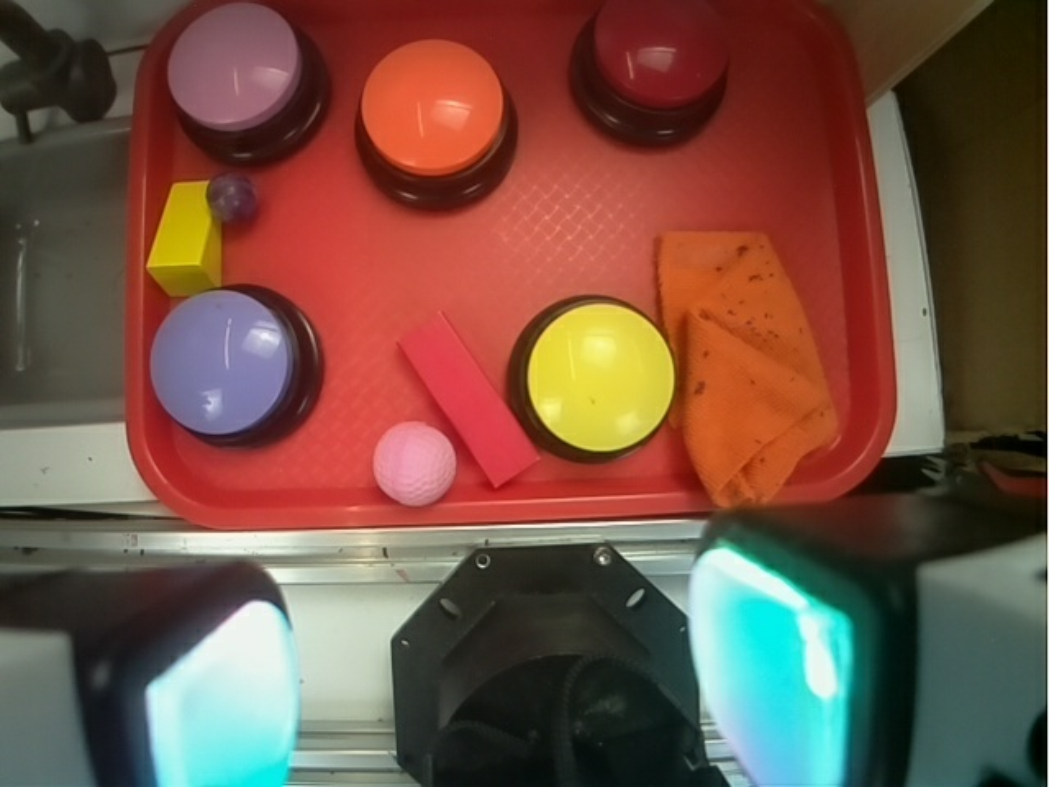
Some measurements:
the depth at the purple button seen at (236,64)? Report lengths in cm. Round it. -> I'd estimate 27 centimetres.
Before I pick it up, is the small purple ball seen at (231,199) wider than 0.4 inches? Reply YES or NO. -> YES.
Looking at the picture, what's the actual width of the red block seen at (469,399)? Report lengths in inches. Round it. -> 1 inch, roughly.
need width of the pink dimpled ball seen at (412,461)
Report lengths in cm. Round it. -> Around 4 centimetres, I'd say.
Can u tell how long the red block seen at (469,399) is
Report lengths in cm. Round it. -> About 9 centimetres.
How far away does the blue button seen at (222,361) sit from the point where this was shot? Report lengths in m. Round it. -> That's 0.26 metres.
